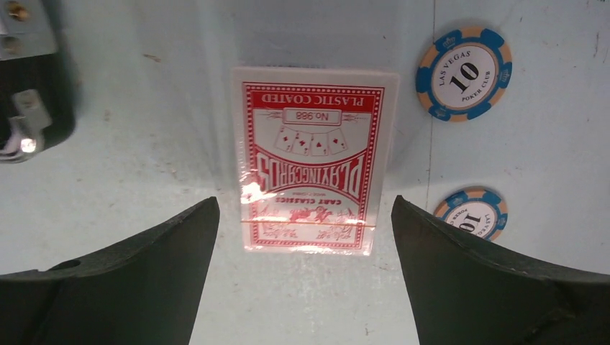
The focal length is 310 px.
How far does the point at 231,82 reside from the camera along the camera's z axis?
5.41 inches

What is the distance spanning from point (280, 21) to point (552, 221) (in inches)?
6.91

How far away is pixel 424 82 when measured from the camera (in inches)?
5.33

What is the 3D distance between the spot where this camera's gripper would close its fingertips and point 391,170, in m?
0.05

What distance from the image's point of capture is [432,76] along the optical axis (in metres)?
0.13

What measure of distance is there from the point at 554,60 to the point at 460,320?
0.391 feet

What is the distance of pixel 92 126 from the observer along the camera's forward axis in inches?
5.81

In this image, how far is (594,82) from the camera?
135mm

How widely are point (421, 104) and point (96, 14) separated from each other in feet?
0.47

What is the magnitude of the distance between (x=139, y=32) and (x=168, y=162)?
6.0cm

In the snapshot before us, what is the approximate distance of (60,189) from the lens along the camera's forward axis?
163 millimetres

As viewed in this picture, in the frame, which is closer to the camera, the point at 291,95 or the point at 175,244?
the point at 175,244

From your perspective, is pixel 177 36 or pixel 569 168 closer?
pixel 177 36

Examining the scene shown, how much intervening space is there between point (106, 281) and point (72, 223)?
139mm

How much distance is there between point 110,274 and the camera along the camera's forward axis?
2.67 inches

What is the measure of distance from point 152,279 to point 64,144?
0.362 ft

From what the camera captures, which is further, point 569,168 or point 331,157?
point 569,168

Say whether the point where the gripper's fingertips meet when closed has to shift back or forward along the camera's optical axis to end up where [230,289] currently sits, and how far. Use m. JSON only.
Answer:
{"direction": "forward", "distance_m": 0.045}

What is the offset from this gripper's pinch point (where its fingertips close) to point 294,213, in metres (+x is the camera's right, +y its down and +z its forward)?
(-0.005, 0.002, -0.002)

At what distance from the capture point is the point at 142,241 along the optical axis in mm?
93

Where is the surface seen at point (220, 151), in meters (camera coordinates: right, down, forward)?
(-0.043, -0.010, 0.152)

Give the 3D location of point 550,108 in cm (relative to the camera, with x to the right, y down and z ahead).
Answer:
(11.2, -2.9, 14.1)

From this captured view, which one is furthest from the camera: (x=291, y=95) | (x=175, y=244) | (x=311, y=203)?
(x=311, y=203)

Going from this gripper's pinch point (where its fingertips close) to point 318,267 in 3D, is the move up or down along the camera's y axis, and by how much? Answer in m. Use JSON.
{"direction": "down", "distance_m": 0.040}

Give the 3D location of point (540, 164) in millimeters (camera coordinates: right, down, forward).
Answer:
(117, -4, 154)

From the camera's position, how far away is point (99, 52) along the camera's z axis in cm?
13.2

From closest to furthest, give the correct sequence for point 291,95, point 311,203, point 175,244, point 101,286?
point 101,286 → point 175,244 → point 291,95 → point 311,203
